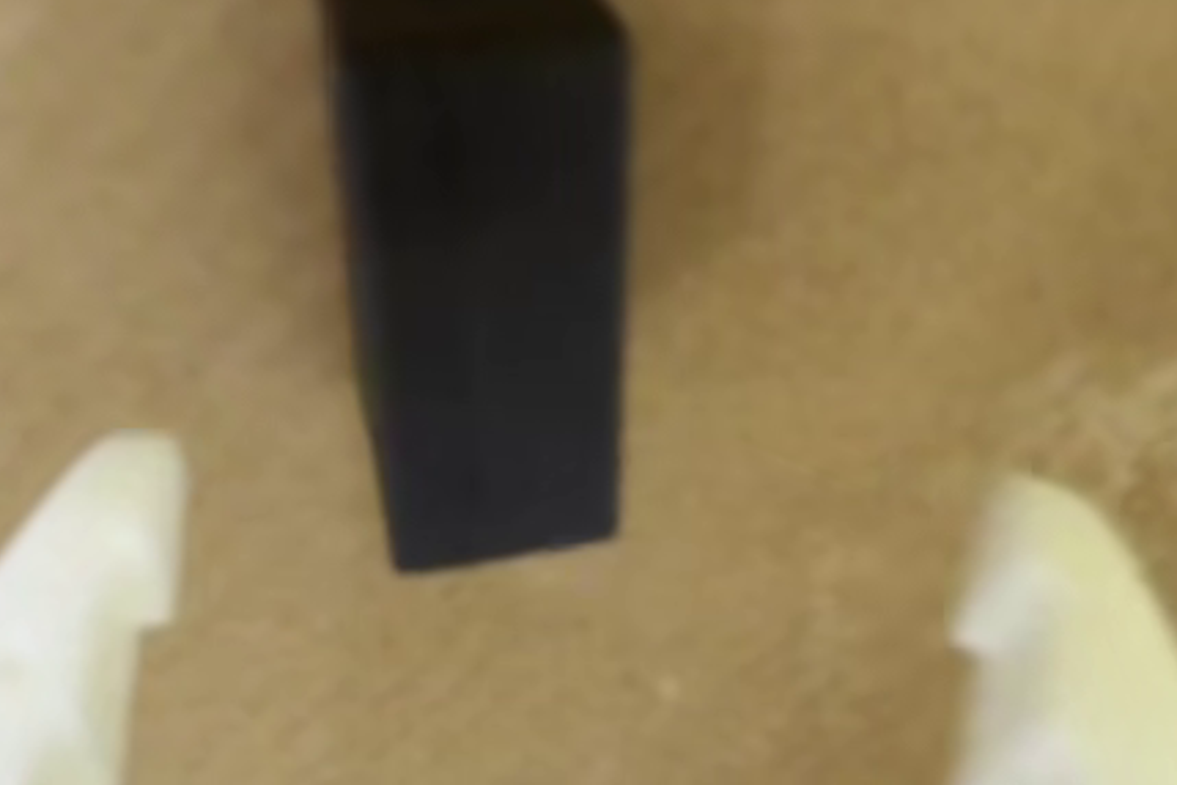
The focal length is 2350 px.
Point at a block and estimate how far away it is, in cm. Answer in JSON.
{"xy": [470, 251], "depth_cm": 14.4}
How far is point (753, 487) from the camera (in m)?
0.19
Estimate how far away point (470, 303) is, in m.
0.15
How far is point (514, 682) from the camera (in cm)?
19.7
